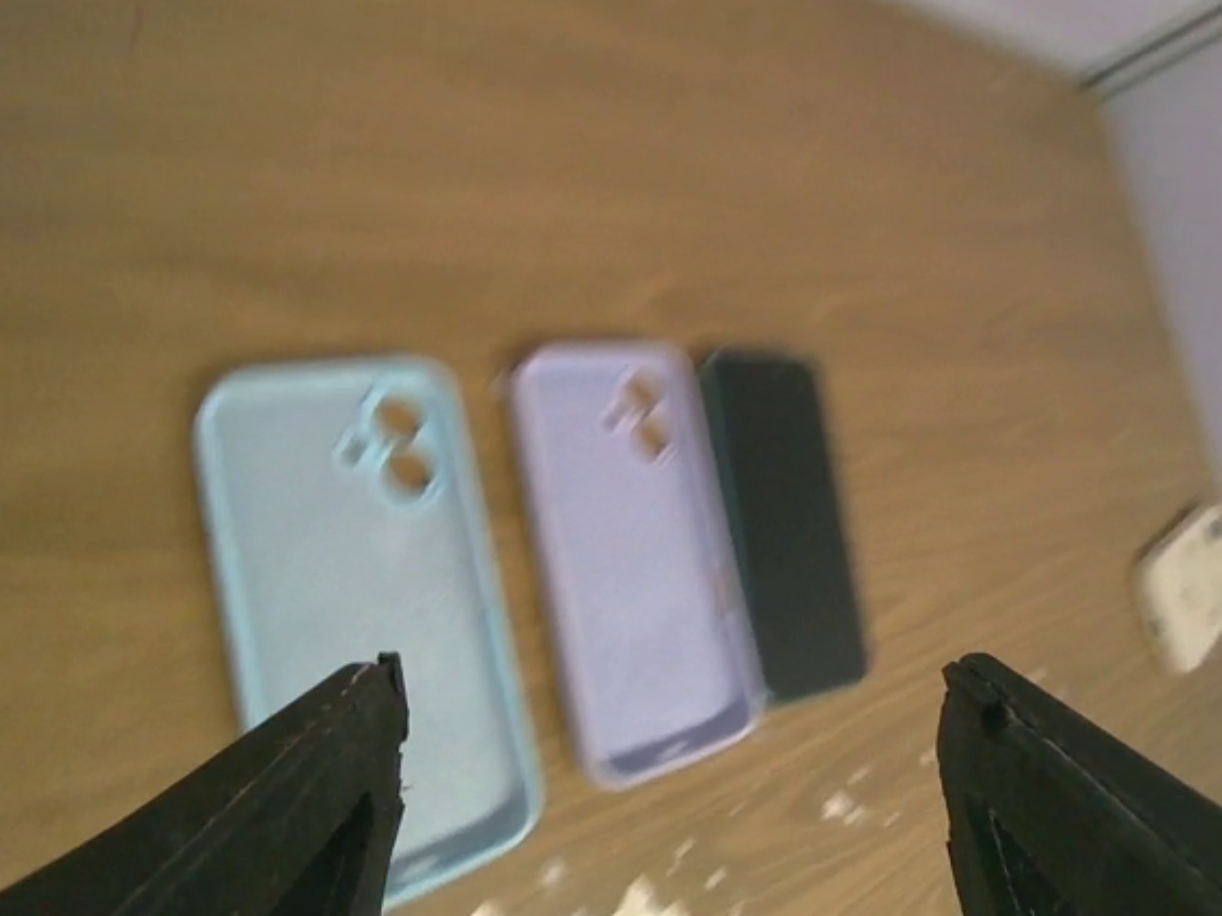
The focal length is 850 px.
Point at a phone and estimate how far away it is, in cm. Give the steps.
Location: (764, 404)
Edges: (753, 349), (821, 690)
Size in the image = sqrt((821 - 753)**2 + (690 - 349)**2) = 348 px
Actual size ~ 14.5 cm
Distance = focal length * actual size / size in the image = 850 * 14.5 / 348 = 35.4 cm
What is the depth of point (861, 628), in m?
0.369
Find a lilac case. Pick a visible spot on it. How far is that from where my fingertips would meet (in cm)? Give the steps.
Where the fingertips would meet: pixel (669, 710), depth ~ 9.5 cm
Lilac case: pixel (639, 576), depth ~ 31.0 cm
Forward = object depth - fingertip depth = 31.0 - 9.5 = 21.5 cm
Right of the fingertips ~ -0.9 cm
Down from the fingertips ~ 2.8 cm
Straight-line distance = sqrt(forward**2 + right**2 + down**2) = sqrt(21.5**2 + (-0.9)**2 + 2.8**2) = 21.7 cm
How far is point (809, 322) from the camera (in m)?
0.414
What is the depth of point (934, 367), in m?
0.470
